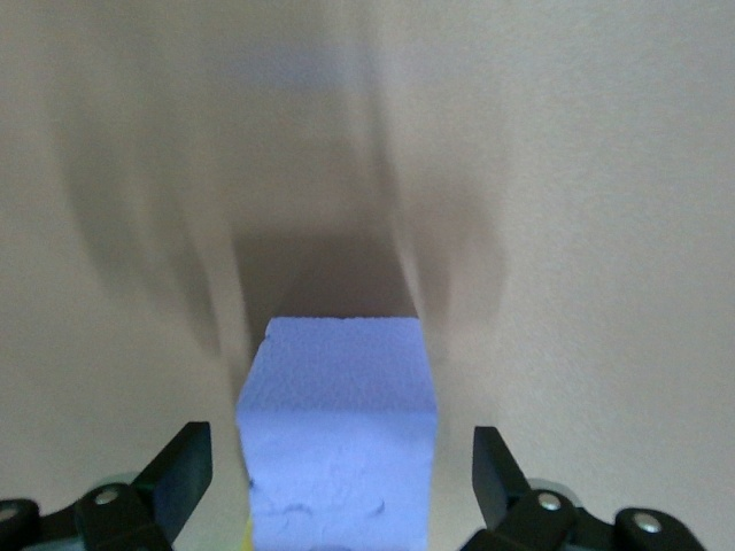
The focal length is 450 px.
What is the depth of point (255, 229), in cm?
16.9
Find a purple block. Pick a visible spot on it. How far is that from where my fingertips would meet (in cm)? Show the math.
Where the fingertips would meet: at (343, 448), depth ≈ 16.4 cm
Purple block: at (339, 436), depth ≈ 12.2 cm
Forward = object depth - fingertip depth = 12.2 - 16.4 = -4.2 cm
Right of the fingertips ≈ 0.2 cm
Down from the fingertips ≈ -1.9 cm
Total distance = sqrt(forward^2 + right^2 + down^2) = sqrt((-4.2)^2 + 0.2^2 + (-1.9)^2) = 4.6 cm
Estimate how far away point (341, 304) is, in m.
0.18
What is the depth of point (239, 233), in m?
0.17
